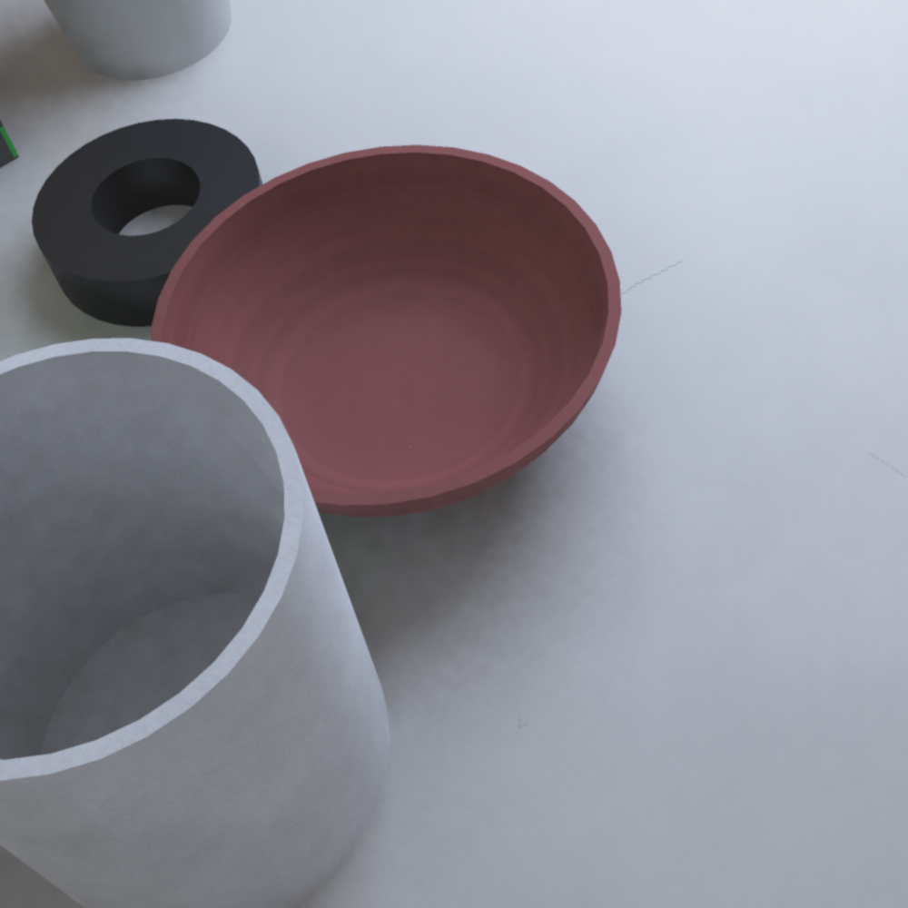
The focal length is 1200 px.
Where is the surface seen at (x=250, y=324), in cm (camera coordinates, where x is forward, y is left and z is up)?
(32.3, 5.5, 3.5)

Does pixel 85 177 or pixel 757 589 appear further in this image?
pixel 85 177

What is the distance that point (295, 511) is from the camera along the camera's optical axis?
0.19 meters

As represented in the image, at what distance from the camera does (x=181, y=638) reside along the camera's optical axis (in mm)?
281

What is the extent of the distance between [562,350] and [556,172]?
0.08m

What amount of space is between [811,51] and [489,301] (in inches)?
5.75

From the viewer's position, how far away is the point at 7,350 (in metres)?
0.34

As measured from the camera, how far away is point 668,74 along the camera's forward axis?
15.10 inches

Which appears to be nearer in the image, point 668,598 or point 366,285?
point 668,598

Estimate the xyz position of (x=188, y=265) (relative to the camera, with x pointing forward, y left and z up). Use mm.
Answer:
(308, 68, 48)

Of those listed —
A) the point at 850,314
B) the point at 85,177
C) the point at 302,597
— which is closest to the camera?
the point at 302,597

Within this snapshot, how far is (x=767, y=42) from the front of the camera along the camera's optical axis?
0.39m

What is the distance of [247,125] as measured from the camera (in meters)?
0.39

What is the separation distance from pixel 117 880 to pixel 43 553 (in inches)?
2.83

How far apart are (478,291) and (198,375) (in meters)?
0.13

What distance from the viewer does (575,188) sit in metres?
0.36

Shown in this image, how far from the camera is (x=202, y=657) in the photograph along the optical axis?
0.28 meters

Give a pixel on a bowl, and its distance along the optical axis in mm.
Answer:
[404, 319], 330 mm
